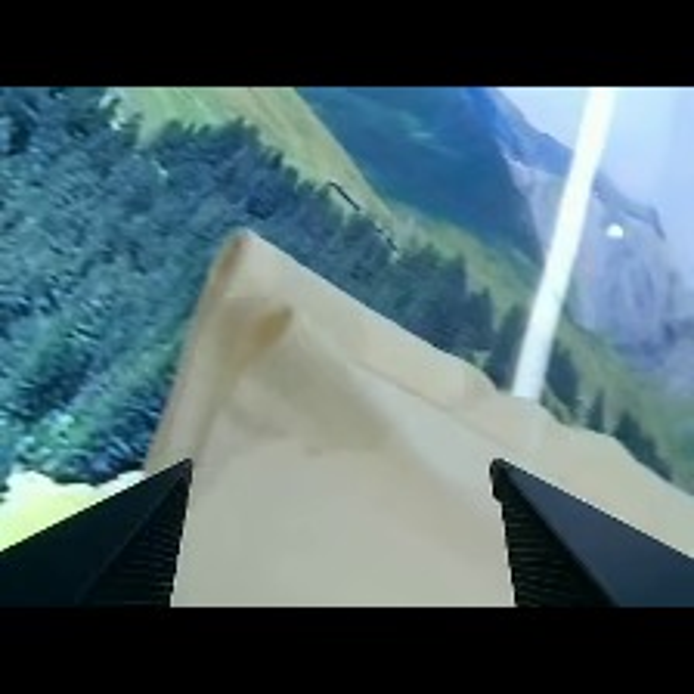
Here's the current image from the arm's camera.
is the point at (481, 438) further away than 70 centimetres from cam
No.
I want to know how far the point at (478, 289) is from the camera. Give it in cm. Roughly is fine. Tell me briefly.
Around 38 centimetres.
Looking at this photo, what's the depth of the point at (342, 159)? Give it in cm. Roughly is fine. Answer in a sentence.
Its depth is about 34 centimetres.
